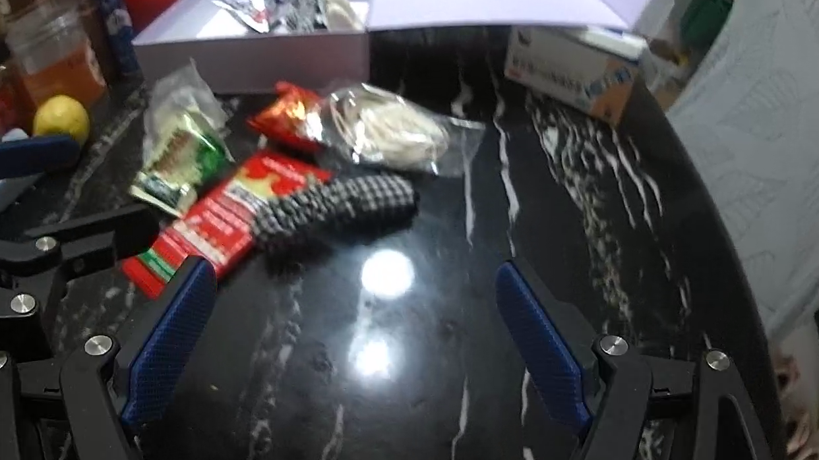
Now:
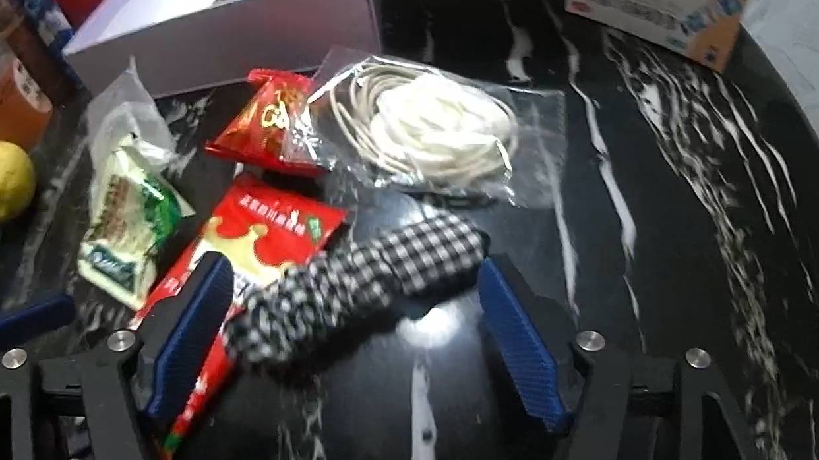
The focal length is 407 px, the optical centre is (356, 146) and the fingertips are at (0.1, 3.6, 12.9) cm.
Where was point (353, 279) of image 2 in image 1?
[335, 197]
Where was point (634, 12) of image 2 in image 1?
[552, 79]
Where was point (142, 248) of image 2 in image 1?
[188, 180]
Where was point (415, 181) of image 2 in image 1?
[377, 160]
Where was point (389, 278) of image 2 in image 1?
[356, 200]
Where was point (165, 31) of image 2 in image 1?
[212, 46]
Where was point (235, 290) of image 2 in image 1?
[255, 207]
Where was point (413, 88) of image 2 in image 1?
[385, 109]
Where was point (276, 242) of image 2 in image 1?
[286, 185]
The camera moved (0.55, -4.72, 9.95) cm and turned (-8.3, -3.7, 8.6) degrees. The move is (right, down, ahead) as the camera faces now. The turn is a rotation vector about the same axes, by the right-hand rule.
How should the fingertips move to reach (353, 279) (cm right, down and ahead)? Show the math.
Match in image 1: (335, 197)
Lens distortion: small
Without the rotation = (335, 197) rotated by (8.3, 3.7, -8.6) degrees = (365, 139)
Parallax in y = 139 − 279 = -140 px
Pixels from centre = 139 − 146 = -7 px
Depth = (focal length × move down − pixels from centre × move ahead) ÷ parallax = (407 × (-4.72) − (-7) × 9.95) ÷ (-140) = (-1921.04 − (-69.65)) ÷ (-140) = -1851.39 ÷ (-140) = 13.2 cm
Right of the camera ≈ -0.1 cm
Down from the camera ≈ 4.5 cm
From the fingertips = (right, down, depth) − fingertips = (-0.1, 4.5, 13.2) − (0.1, 3.6, 12.9) = (-0.2, 0.9, 0.3) cm
Is that point where the fingertips would close? yes
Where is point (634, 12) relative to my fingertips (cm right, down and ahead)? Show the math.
Match in image 1: (552, 79)
Lens distortion: too large to triangulate
Depth by eye ≈ 19.7 cm
Right of the camera ≈ 17.0 cm
Down from the camera ≈ -8.2 cm
From the fingertips = (right, down, depth) − fingertips = (17.0, -8.2, 19.7) − (0.1, 3.6, 12.9) = (16.9, -11.8, 6.8) cm
Is that point where the fingertips would close? no
